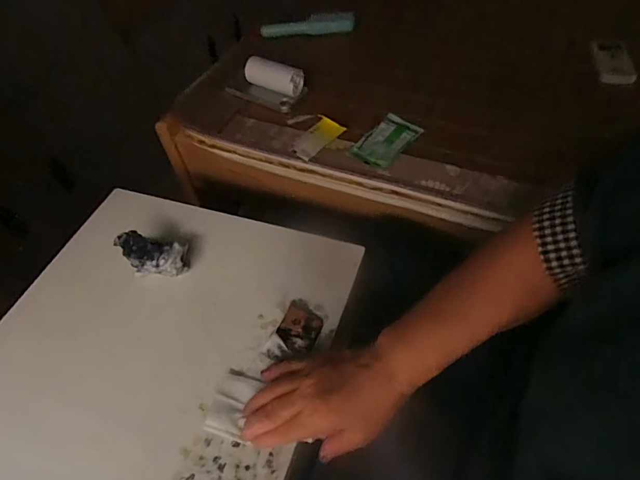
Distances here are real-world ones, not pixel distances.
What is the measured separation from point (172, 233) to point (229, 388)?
0.24 metres

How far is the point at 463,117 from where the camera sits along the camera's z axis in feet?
2.21

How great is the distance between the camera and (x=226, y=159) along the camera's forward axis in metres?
0.71

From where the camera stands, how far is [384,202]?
2.058 feet

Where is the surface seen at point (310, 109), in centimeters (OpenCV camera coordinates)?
(-1.8, -23.8, 75.9)

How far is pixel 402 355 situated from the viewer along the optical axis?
0.36 m

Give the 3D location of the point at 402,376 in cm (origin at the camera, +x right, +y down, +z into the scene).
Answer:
(7.0, 11.7, 35.6)

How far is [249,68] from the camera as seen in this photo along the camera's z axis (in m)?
0.71

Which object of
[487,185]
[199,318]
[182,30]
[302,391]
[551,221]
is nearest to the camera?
[551,221]

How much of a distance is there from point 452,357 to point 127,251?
379 millimetres

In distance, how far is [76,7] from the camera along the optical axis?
78.6cm

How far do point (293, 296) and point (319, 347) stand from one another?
0.08 m

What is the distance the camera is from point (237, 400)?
41.8 centimetres

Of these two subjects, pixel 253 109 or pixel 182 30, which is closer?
pixel 253 109

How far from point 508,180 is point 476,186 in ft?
0.14

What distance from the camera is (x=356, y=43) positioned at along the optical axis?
2.252 feet

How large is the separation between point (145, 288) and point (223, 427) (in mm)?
229

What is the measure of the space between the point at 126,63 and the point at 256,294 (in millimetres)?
678

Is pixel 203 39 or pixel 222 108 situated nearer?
pixel 222 108

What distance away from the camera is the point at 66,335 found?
541 mm

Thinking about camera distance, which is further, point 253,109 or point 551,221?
point 253,109

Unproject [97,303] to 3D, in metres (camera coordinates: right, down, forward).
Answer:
(-0.298, 0.084, 0.556)

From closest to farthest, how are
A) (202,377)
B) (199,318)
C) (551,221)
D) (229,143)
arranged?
(551,221), (202,377), (199,318), (229,143)
